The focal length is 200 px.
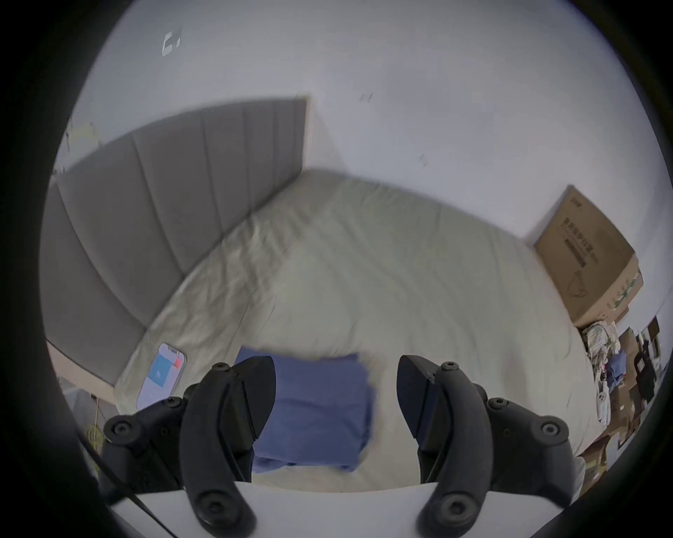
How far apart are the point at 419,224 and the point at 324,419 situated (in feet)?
2.17

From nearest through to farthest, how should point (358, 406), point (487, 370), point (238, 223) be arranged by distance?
point (358, 406) < point (487, 370) < point (238, 223)

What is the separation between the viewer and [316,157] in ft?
3.11

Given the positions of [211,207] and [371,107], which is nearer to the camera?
[211,207]

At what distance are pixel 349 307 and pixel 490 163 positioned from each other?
987mm

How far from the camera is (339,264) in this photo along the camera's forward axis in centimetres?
48.3

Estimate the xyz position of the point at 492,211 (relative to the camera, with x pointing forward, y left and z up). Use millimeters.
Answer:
(851, -864, 326)

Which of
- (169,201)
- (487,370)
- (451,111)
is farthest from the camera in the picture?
(451,111)

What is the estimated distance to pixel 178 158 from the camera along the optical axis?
10.82 inches

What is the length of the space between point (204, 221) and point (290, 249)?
241 mm

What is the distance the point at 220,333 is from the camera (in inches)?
12.76

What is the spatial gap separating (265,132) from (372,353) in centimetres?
69.7

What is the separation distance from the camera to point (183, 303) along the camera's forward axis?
34.7 cm

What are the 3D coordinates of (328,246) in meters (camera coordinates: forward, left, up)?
(0.520, 0.023, 0.061)

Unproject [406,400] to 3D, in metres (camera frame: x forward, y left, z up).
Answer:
(0.090, -0.038, -0.072)

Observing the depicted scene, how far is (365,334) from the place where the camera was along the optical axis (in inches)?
14.58

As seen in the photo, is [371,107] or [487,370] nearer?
[487,370]

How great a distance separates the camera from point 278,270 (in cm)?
44.7

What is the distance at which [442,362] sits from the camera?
34.2 cm

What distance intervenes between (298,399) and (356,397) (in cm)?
9.4

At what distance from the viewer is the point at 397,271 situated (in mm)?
493

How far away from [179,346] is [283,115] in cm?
78.0

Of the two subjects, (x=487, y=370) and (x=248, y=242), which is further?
(x=248, y=242)
